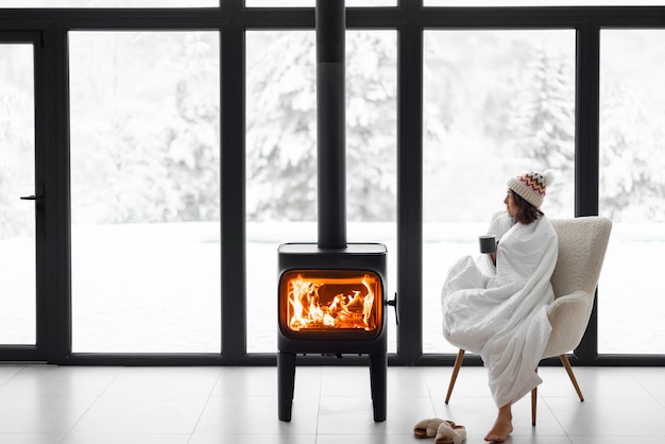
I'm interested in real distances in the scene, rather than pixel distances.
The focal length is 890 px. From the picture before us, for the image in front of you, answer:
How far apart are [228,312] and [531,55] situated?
6.90ft

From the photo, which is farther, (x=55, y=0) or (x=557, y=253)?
(x=55, y=0)

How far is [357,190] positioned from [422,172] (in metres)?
0.36

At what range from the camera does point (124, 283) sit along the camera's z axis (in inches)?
189

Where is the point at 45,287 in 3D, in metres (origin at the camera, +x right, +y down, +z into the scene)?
(-1.55, 0.35, 4.79)

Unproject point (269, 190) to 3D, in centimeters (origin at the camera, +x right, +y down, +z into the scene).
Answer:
(-34, -17, 473)

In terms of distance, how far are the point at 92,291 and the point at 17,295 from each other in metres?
0.42

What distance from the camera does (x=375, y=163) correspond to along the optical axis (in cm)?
473

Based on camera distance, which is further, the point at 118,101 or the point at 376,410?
the point at 118,101

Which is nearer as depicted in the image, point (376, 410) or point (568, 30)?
point (376, 410)

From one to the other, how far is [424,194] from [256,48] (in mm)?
1183

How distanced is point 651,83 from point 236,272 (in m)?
2.41

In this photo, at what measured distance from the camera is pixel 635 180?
15.5 ft

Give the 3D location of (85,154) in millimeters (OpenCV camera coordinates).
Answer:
(-1327, -363, 4766)

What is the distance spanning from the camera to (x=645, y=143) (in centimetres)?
469

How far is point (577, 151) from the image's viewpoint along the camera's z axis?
4.68 metres

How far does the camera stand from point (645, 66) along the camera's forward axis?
184 inches

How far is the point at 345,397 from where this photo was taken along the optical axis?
4160 mm

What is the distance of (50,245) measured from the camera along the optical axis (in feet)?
15.6

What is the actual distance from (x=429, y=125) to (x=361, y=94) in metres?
0.40

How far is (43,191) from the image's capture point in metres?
4.75
